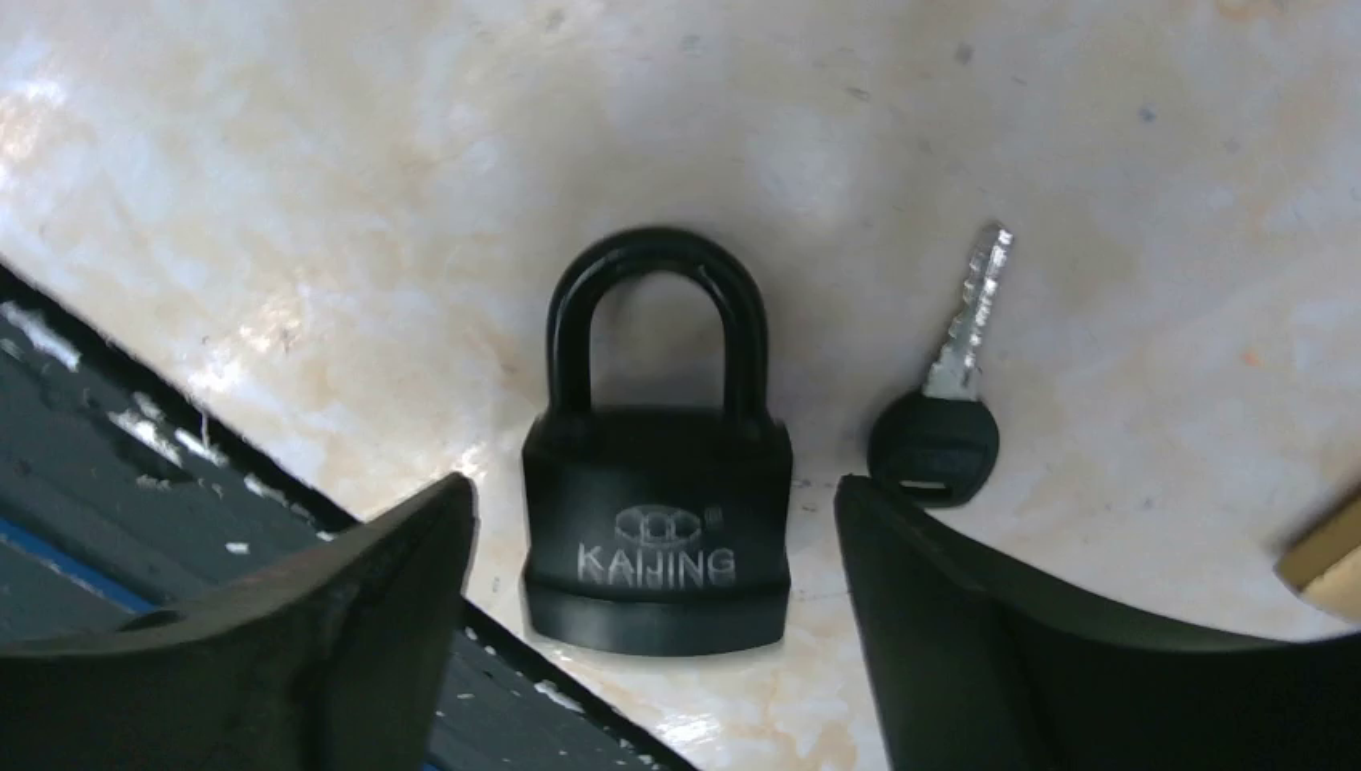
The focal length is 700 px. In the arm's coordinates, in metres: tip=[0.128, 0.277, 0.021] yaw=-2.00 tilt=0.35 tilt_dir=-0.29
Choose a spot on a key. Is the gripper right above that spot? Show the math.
Key: pixel (933, 437)
Going straight down, the gripper lands at: (662, 485)
Error right in the image ≈ 0.056 m
Error up in the image ≈ 0.012 m
Image right, in the arm's axes = (cos(yaw), sin(yaw)) = (cos(-2.00), sin(-2.00)) = (-0.416, -0.909)
Image up, in the arm's axes = (-sin(yaw), cos(yaw)) = (0.909, -0.416)
Move = error right × image right + error up × image up = 0.056 × (-0.416, -0.909) + 0.012 × (0.909, -0.416) = (-0.012, -0.056) m
Goal = tip + move = (0.128, 0.277) + (-0.012, -0.056) = (0.116, 0.221) m
Length of the move = √((-0.012)² + (-0.056)²) = 0.057 m
Lined up (within 0.02 m)? 0.057 ≥ 0.02, so no
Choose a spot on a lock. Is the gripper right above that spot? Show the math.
Lock: pixel (654, 481)
Going straight down, the gripper lands at: (662, 485)
Error right in the image ≈ -0.001 m
Error up in the image ≈ 0.010 m
Image right, in the arm's axes = (cos(yaw), sin(yaw)) = (cos(-2.00), sin(-2.00)) = (-0.416, -0.909)
Image up, in the arm's axes = (-sin(yaw), cos(yaw)) = (0.909, -0.416)
Move = error right × image right + error up × image up = -0.001 × (-0.416, -0.909) + 0.010 × (0.909, -0.416) = (0.010, -0.003) m
Goal = tip + move = (0.128, 0.277) + (0.010, -0.003) = (0.138, 0.274) m
Length of the move = √(0.010² + (-0.003)²) = 0.010 m
Lined up (within 0.02 m)? 0.010 < 0.02, so yes
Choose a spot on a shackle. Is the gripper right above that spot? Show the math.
Shackle: pixel (654, 249)
Going straight down, the gripper lands at: (662, 485)
Error right in the image ≈ -0.002 m
Error up in the image ≈ 0.051 m
Image right, in the arm's axes = (cos(yaw), sin(yaw)) = (cos(-2.00), sin(-2.00)) = (-0.416, -0.909)
Image up, in the arm's axes = (-sin(yaw), cos(yaw)) = (0.909, -0.416)
Move = error right × image right + error up × image up = -0.002 × (-0.416, -0.909) + 0.051 × (0.909, -0.416) = (0.047, -0.019) m
Goal = tip + move = (0.128, 0.277) + (0.047, -0.019) = (0.175, 0.258) m
Length of the move = √(0.047² + (-0.019)²) = 0.051 m
Lined up (within 0.02 m)? 0.051 ≥ 0.02, so no
